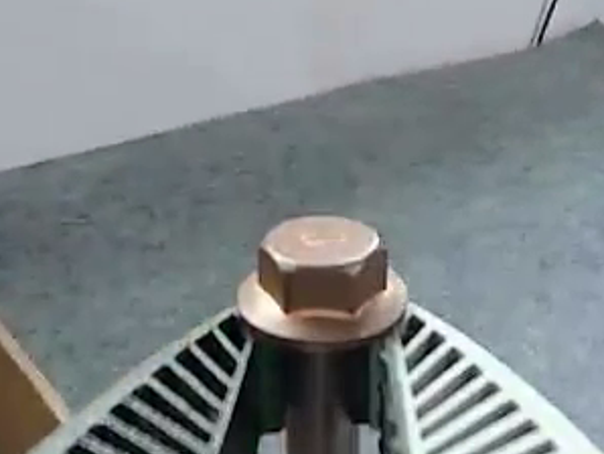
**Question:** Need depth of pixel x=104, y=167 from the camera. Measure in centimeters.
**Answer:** 59.8

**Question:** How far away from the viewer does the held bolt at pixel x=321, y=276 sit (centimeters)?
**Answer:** 11.6

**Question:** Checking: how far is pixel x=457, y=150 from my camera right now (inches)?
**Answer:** 26.0

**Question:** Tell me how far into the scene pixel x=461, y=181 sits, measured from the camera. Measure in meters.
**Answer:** 0.624

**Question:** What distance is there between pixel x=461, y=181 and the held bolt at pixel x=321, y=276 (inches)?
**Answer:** 20.5

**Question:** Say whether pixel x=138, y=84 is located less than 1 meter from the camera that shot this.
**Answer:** yes

